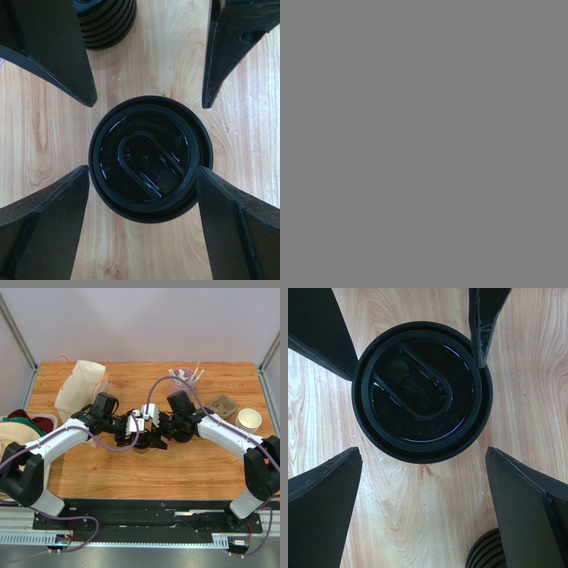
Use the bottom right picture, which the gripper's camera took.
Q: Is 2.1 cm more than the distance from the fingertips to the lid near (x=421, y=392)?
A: no
